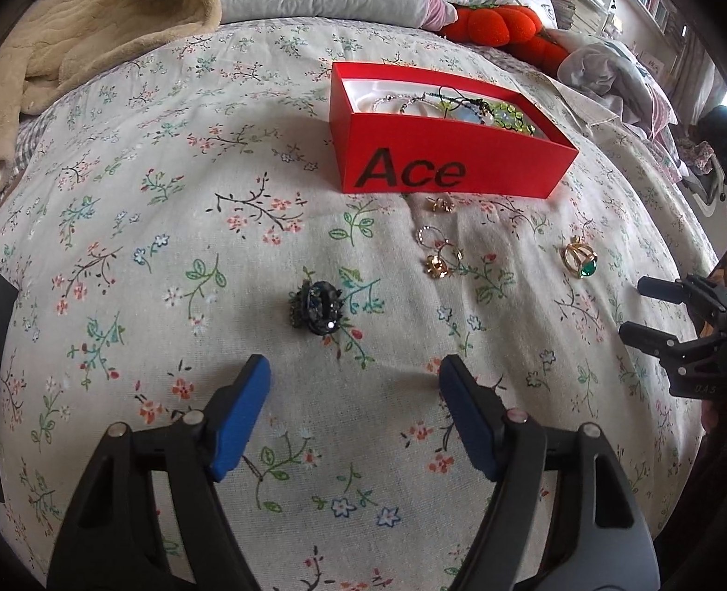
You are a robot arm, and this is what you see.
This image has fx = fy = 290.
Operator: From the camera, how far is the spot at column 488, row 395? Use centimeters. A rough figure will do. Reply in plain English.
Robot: About 8 cm.
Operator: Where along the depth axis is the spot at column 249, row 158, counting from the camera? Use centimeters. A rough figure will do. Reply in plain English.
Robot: It's roughly 16 cm from the lens.
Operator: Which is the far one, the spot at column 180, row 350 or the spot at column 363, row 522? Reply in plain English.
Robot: That's the spot at column 180, row 350.
